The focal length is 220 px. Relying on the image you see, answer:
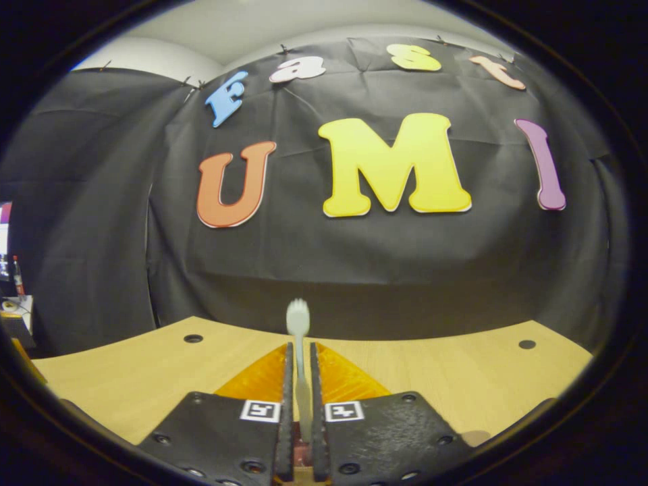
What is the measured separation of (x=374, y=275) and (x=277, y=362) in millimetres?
422

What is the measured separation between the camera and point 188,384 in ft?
0.838

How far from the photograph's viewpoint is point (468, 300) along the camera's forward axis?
1.433ft

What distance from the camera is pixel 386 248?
1.632 ft

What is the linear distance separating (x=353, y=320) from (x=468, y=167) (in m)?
0.540

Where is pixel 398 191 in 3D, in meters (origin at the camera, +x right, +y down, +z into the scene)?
(0.183, -0.142, 0.493)

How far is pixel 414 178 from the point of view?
48.1 cm

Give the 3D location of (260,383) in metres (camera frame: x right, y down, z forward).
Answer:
(-0.030, 0.080, 0.083)

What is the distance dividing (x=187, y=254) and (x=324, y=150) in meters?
0.602

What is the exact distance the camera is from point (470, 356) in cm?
34.3

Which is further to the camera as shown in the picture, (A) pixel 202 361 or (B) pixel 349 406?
(A) pixel 202 361

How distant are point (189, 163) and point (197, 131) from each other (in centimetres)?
21.5

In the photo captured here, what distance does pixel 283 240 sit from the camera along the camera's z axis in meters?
0.572

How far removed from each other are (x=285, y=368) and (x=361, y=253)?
0.433 m

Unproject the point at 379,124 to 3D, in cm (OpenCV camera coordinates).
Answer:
(16.3, -37.9, 51.4)

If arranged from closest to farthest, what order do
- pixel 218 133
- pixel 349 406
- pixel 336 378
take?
pixel 349 406 < pixel 336 378 < pixel 218 133

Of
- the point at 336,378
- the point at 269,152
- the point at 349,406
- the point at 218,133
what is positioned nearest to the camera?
the point at 349,406

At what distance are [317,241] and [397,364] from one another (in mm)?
389

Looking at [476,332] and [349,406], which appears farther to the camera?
[476,332]

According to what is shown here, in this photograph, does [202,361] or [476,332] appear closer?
[202,361]

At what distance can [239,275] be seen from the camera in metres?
0.591

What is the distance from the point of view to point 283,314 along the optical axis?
1.859 ft

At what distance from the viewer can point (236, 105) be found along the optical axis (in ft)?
2.266
